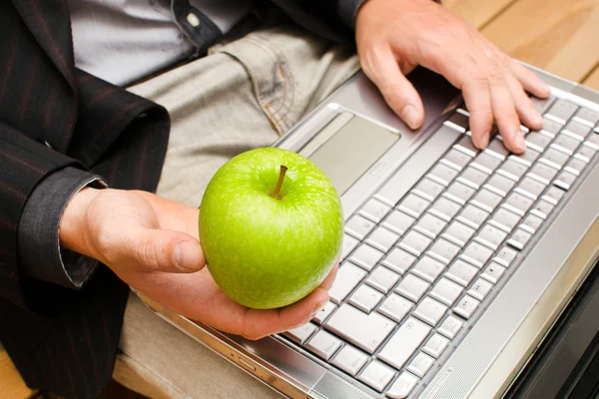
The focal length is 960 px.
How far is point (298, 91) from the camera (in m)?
0.729
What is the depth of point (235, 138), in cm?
68.6
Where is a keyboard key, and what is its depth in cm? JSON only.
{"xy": [360, 327], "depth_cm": 54.9}
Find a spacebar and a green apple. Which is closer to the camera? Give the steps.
Spacebar: at (417, 166), depth ≈ 63.8 cm
Green apple: at (270, 227), depth ≈ 48.5 cm
Depths: 48.5 < 63.8
Closer: green apple
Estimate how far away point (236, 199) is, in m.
0.491
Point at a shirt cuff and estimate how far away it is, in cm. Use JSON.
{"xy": [48, 230], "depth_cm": 57.1}
